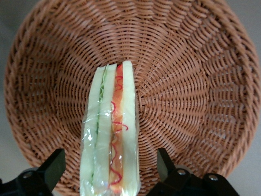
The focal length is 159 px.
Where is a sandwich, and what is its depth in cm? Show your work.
Position in the image: (110, 126)
Edges: (82, 129), (136, 128)
Size in pixels = sqrt((136 - 82)^2 + (129 - 128)^2) = 54 px
Real size ≈ 5.3 cm
Depth = focal length * real size / size in pixels = 159 * 5.3 / 54 = 15.6 cm
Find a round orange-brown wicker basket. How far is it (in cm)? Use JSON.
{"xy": [183, 81], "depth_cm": 21.0}
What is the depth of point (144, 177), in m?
0.233
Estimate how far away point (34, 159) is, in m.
0.203
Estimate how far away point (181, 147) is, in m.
0.231
